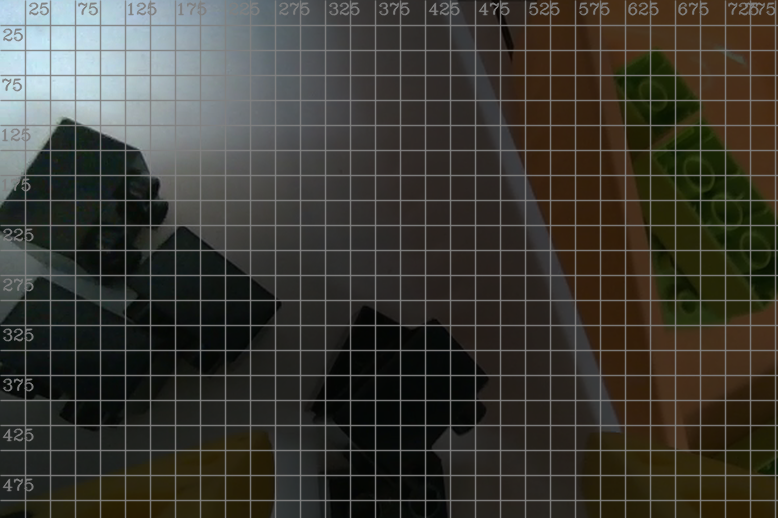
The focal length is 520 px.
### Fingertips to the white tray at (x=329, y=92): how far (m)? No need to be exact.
~0.13 m

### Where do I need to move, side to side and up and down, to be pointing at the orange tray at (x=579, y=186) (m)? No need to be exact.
0.04 m right, 0.03 m up

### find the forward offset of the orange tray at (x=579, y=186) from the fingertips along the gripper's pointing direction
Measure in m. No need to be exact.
~0.08 m

